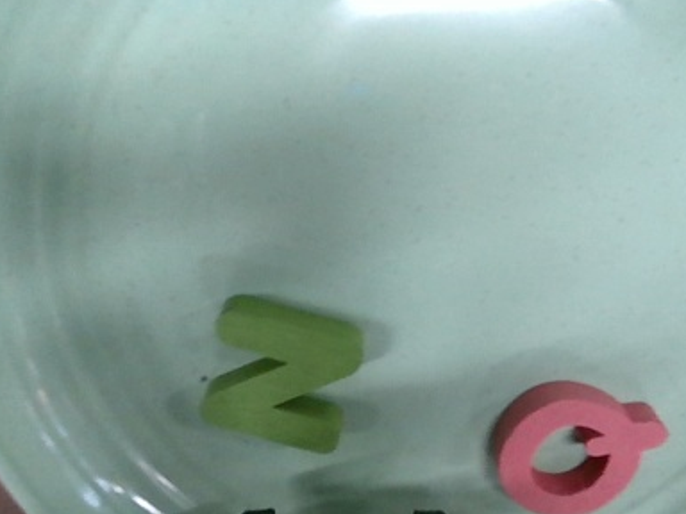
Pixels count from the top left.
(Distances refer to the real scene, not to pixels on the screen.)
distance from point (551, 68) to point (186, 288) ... 0.09 m
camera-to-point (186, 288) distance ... 0.15 m
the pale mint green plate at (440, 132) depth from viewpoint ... 0.14 m
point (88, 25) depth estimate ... 0.13 m
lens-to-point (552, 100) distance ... 0.14 m
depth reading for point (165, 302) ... 0.15 m
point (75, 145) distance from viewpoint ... 0.14 m
